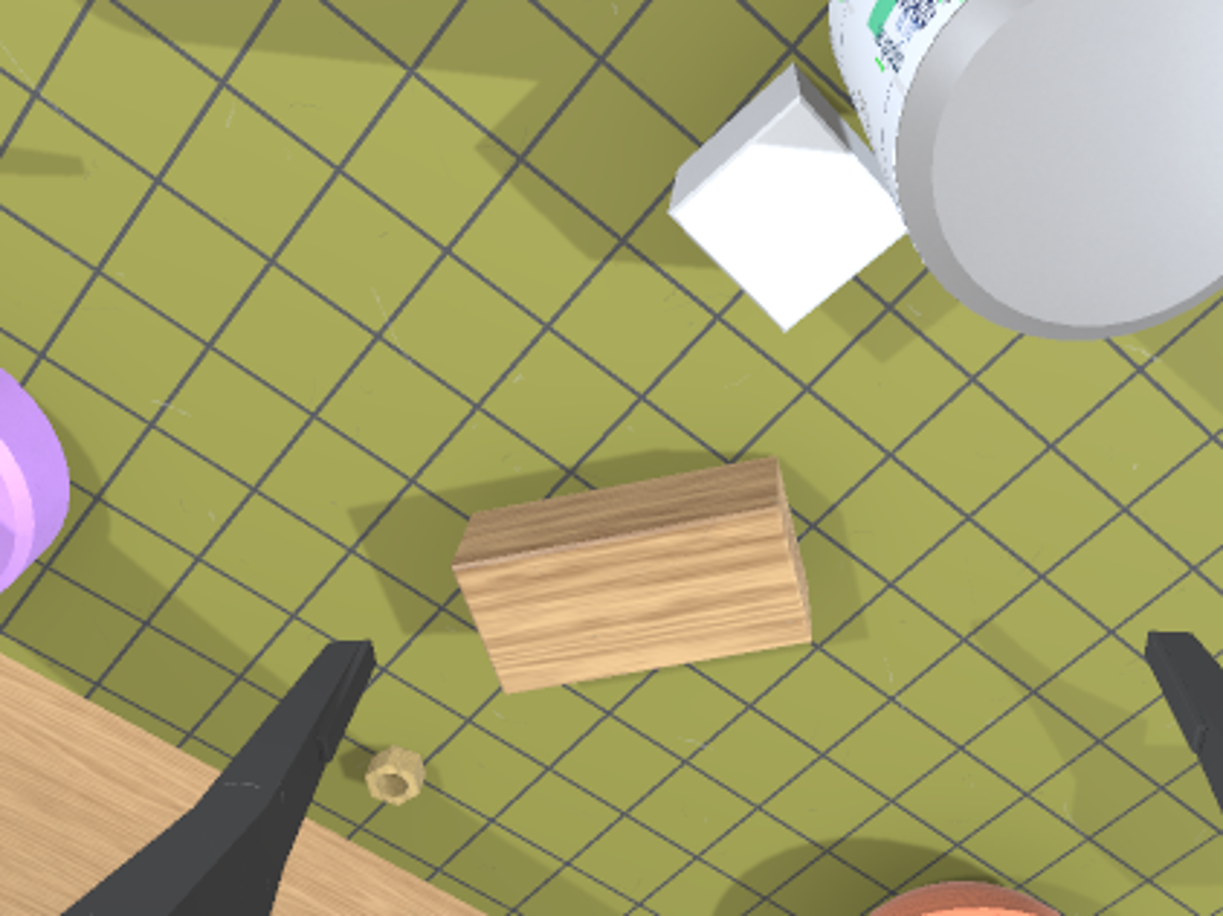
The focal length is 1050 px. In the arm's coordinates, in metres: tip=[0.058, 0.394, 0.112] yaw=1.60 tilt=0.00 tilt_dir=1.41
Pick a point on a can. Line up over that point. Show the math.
Can: at (1070, 108)
Where the gripper would land: (755, 298)
Error right in the image ≈ 0.039 m
Error up in the image ≈ 0.064 m
Image right, in the arm's axes = (cos(yaw), sin(yaw)) = (cos(1.60), sin(1.60)) = (-0.029, 1.000)
Image up, in the arm's axes = (-sin(yaw), cos(yaw)) = (-1.000, -0.029)
Move = error right × image right + error up × image up = 0.039 × (-0.029, 1.000) + 0.064 × (-1.000, -0.029) = (-0.065, 0.037) m
Goal = tip + move = (0.058, 0.394) + (-0.065, 0.037) = (-0.007, 0.431) m
Length of the move = √((-0.065)² + 0.037²) = 0.075 m
Lined up to begin with (within 0.02 m)? 0.075 ≥ 0.02, so no
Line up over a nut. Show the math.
Nut: at (392, 784)
Where the gripper would land: (755, 298)
Error right in the image ≈ -0.125 m
Error up in the image ≈ -0.189 m
Image right, in the arm's axes = (cos(yaw), sin(yaw)) = (cos(1.60), sin(1.60)) = (-0.029, 1.000)
Image up, in the arm's axes = (-sin(yaw), cos(yaw)) = (-1.000, -0.029)
Move = error right × image right + error up × image up = -0.125 × (-0.029, 1.000) + (-0.189) × (-1.000, -0.029) = (0.193, -0.120) m
Goal = tip + move = (0.058, 0.394) + (0.193, -0.120) = (0.251, 0.274) m
Length of the move = √(0.193² + (-0.120)²) = 0.227 m
Lined up to begin with (within 0.02 m)? 0.227 ≥ 0.02, so no
